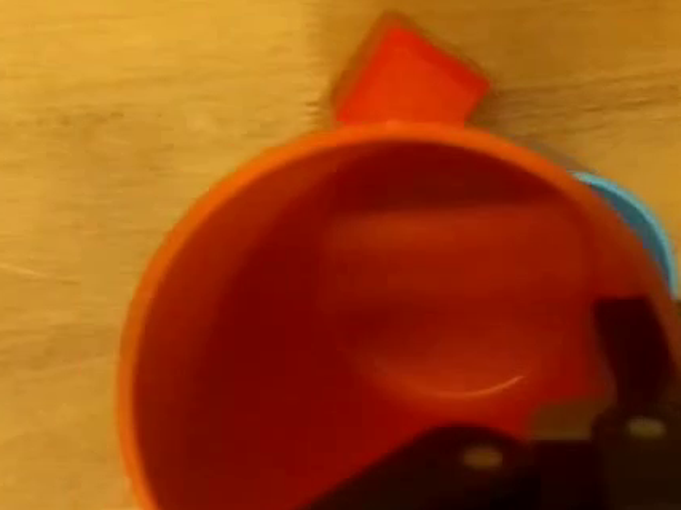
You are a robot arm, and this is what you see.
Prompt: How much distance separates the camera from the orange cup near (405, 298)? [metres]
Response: 0.234 m

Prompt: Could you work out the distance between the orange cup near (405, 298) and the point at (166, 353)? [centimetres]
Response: 6.8 cm

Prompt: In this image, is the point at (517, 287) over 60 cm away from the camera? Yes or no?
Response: no

